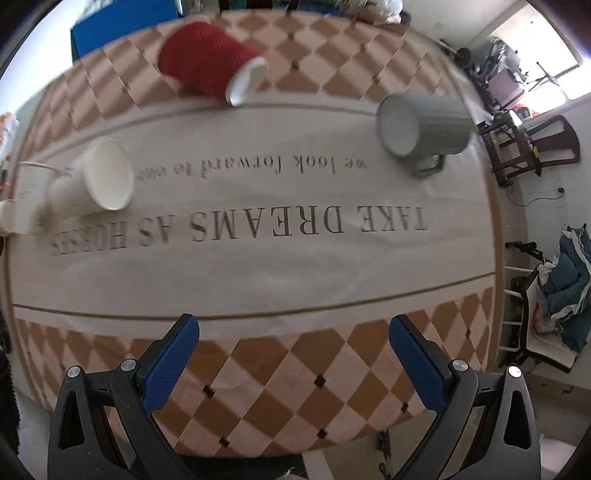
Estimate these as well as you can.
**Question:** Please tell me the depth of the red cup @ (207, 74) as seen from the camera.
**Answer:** approx. 6.6 in

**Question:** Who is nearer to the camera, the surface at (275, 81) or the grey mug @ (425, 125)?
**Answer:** the grey mug @ (425, 125)

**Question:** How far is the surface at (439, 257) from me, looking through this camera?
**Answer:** approx. 9.9 in

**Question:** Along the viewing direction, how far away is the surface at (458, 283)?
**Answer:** approx. 10.1 in

